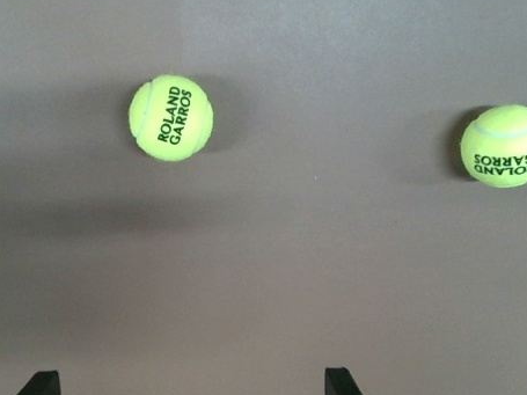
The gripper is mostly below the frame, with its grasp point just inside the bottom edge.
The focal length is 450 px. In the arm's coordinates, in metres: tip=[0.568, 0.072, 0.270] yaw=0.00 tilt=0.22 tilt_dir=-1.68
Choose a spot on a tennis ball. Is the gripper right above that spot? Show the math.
Tennis ball: at (510, 145)
Going straight down, the gripper lands at: (214, 182)
Gap right in the image ≈ 0.237 m
Gap up in the image ≈ 0.043 m
Image right, in the arm's axes = (cos(yaw), sin(yaw)) = (cos(0.00), sin(0.00)) = (1.000, 0.000)
Image up, in the arm's axes = (-sin(yaw), cos(yaw)) = (0.000, 1.000)
Move = gap right × image right + gap up × image up = 0.237 × (1.000, 0.000) + 0.043 × (0.000, 1.000) = (0.237, 0.043) m
Goal = tip + move = (0.568, 0.072) + (0.237, 0.043) = (0.805, 0.115) m
Distance to move = √(0.237² + 0.043²) = 0.241 m
Lined up (within 0.02 m)? 0.241 ≥ 0.02, so no
